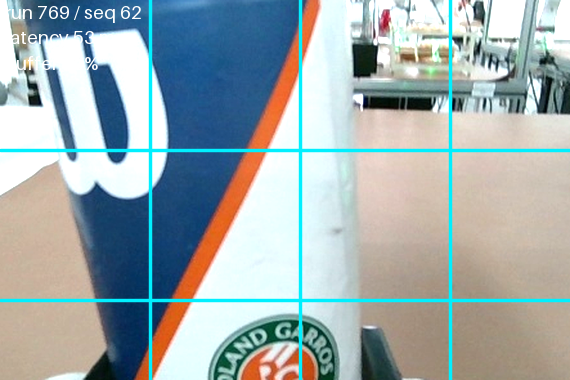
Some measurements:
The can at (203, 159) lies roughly 9.7 centimetres from the fingertips.
